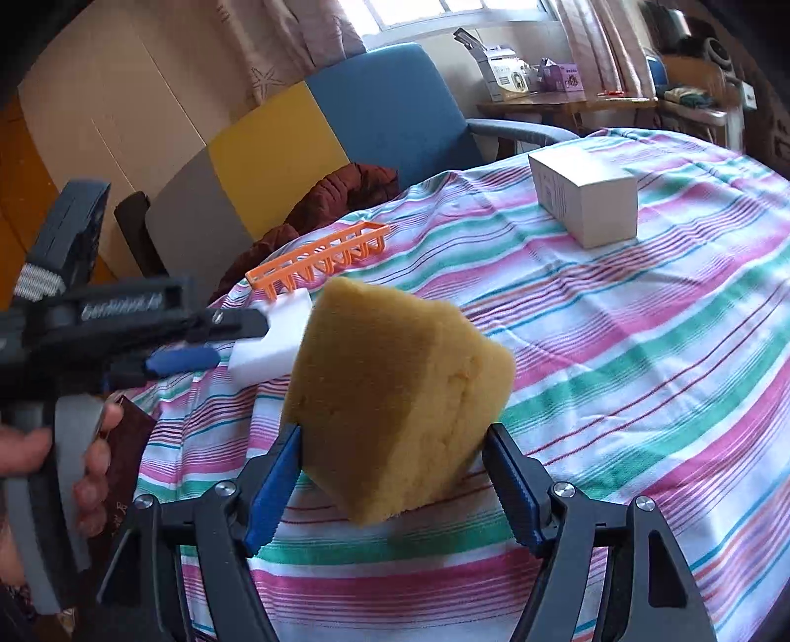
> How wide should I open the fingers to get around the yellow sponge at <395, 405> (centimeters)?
~7.7 centimeters
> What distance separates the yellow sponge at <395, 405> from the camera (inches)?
~3.5 inches
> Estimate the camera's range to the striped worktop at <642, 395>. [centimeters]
~9.7 centimeters
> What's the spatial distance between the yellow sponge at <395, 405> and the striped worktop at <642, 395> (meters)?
~0.107 meters
